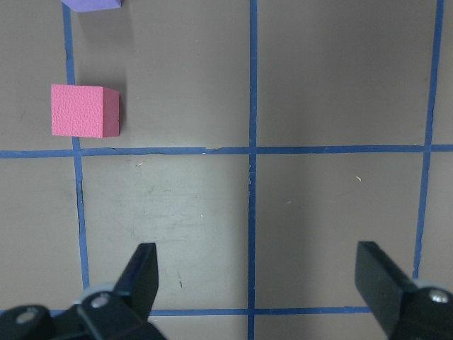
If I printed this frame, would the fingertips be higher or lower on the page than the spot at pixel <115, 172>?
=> lower
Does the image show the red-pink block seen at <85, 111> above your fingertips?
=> yes
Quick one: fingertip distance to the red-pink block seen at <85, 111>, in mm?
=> 308 mm
